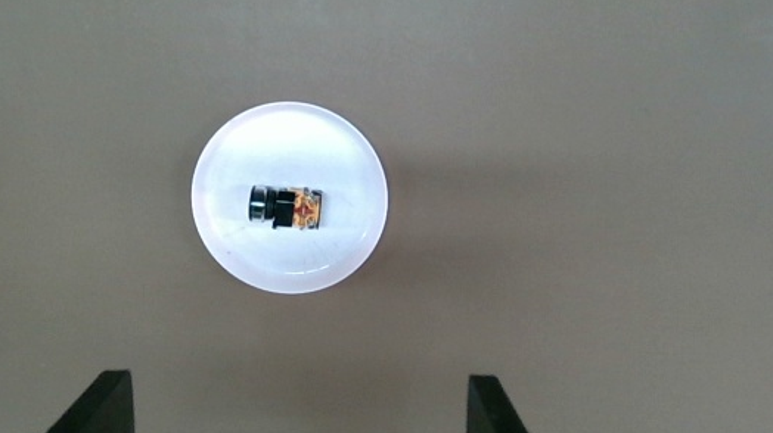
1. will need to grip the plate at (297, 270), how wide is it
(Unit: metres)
About 0.186 metres
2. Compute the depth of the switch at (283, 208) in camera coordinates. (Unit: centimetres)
About 52.8 centimetres
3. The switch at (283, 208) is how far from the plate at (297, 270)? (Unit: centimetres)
About 7.4 centimetres
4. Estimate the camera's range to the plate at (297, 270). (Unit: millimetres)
About 565 millimetres
